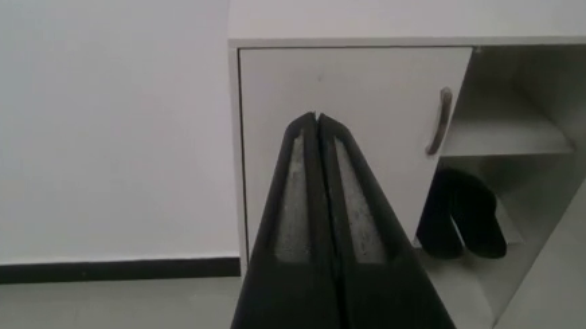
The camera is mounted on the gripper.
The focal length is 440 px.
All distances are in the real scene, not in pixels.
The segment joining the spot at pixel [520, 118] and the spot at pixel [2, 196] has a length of 96.5 cm.
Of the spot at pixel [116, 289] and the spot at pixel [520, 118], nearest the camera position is the spot at pixel [520, 118].
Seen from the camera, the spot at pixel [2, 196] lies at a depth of 86.7 cm.
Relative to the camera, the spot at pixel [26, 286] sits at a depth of 104.0 cm.
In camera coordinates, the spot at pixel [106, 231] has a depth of 95.7 cm.
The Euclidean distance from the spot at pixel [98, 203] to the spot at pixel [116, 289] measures 26.1 cm.
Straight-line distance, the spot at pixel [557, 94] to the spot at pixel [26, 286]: 117.0 cm.
